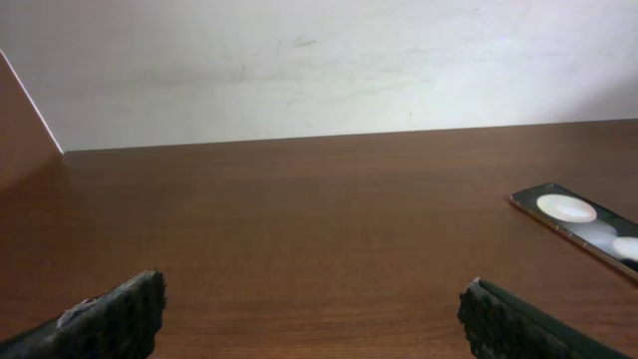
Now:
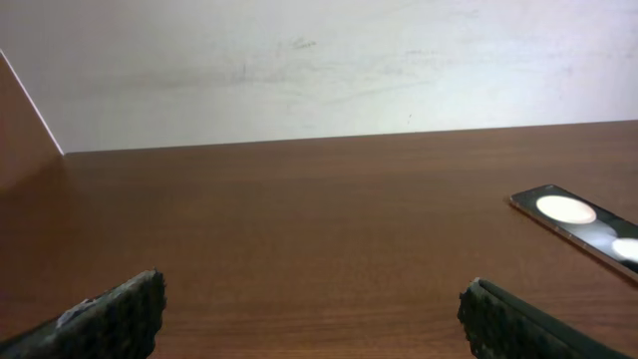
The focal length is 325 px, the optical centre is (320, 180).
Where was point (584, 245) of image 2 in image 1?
[585, 244]
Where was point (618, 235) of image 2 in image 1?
[618, 234]
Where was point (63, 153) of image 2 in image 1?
[62, 151]
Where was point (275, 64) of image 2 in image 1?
[275, 62]
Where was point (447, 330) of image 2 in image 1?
[446, 329]
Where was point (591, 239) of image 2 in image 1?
[591, 238]
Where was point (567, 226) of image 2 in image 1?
[568, 225]
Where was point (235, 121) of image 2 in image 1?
[235, 119]
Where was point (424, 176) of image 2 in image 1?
[424, 174]
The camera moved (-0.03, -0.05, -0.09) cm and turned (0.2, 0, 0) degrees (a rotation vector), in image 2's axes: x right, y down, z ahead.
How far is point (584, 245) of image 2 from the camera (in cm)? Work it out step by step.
Same point in image 1: (585, 244)
Lens distortion: small
With the camera's turn undone = (585, 244) rotated by (-0.2, 0, 0) degrees = (585, 245)
Disparity in x = 585 − 584 = 1 px, too small to triangulate
Depth ≈ 32.3 cm
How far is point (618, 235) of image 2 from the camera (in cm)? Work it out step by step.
Same point in image 1: (618, 234)
Lens distortion: small
With the camera's turn undone = (618, 234) rotated by (-0.2, 0, 0) degrees = (618, 235)
Disparity in x = 618 − 618 = 0 px, too small to triangulate
Depth ≈ 32.3 cm
